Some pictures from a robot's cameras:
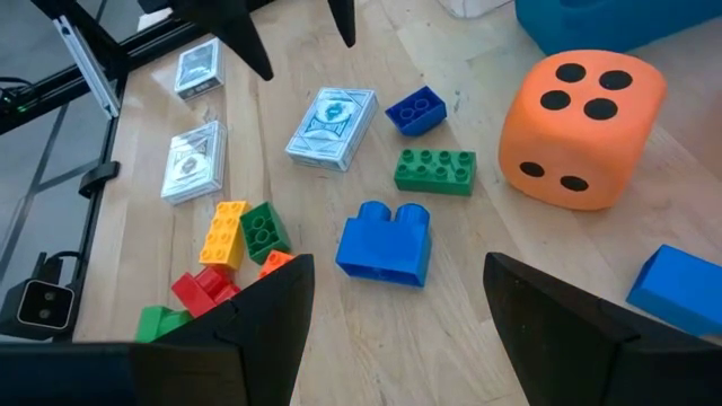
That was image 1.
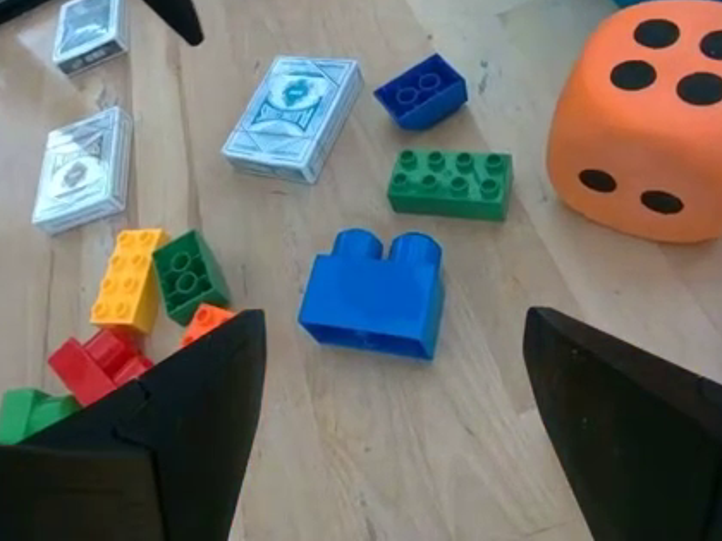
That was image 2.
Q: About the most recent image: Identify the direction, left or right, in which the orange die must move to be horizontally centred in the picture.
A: left
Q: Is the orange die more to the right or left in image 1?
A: right
